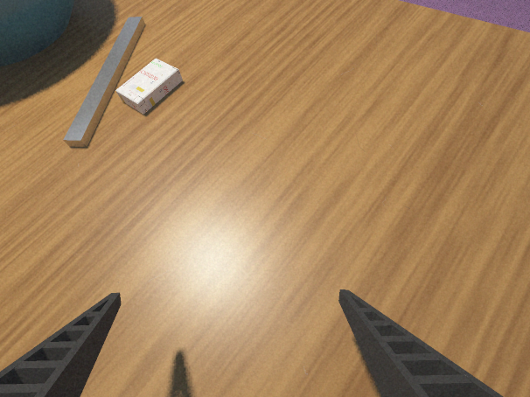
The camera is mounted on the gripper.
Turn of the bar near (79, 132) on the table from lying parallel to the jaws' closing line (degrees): 81 deg
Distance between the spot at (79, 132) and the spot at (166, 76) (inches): 4 inches
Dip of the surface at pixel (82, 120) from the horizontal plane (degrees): 0 deg
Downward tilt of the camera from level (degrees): 61 deg
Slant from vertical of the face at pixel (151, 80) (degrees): 90 deg
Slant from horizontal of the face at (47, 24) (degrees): 54 deg
